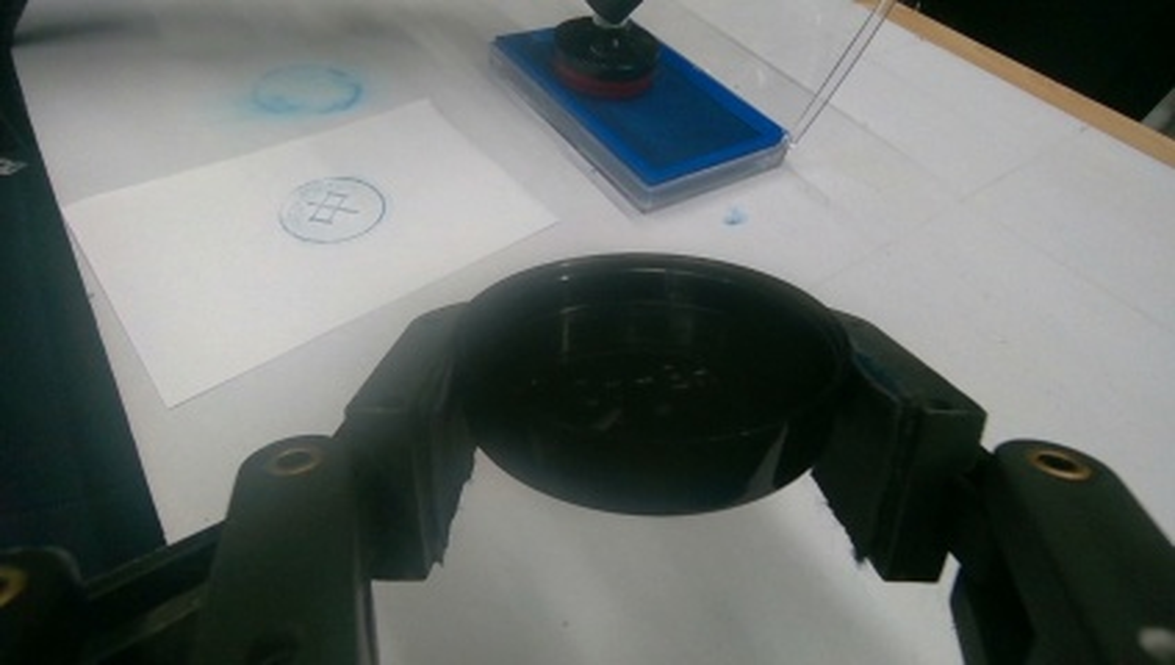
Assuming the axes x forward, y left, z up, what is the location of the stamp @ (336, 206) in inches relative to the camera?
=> (9.3, 3.9, 2.0)
